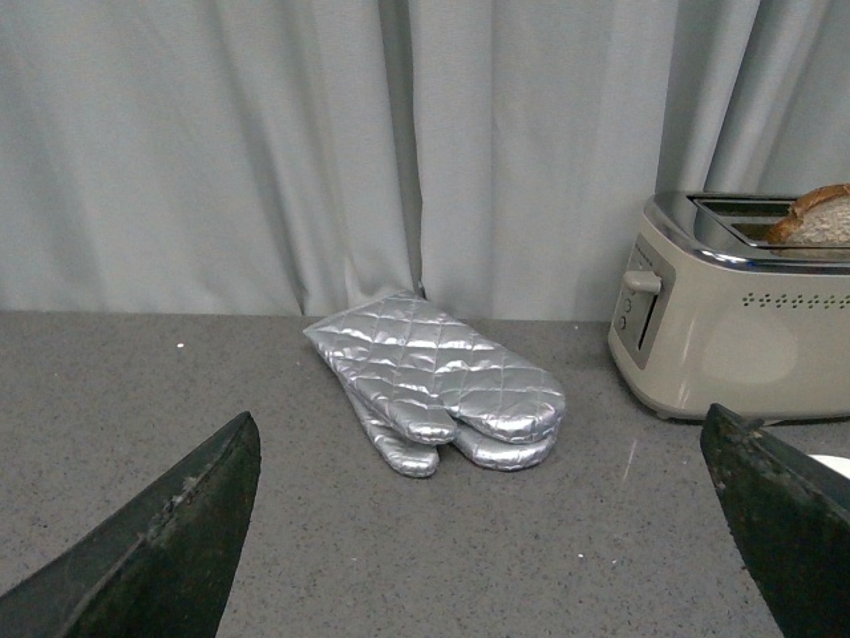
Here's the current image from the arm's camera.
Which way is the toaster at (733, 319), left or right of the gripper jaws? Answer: Right.
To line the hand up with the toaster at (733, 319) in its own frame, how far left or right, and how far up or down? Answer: Right 25.1 cm and down 15.0 cm.
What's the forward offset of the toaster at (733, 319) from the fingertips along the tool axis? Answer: Approximately 30.8 cm.
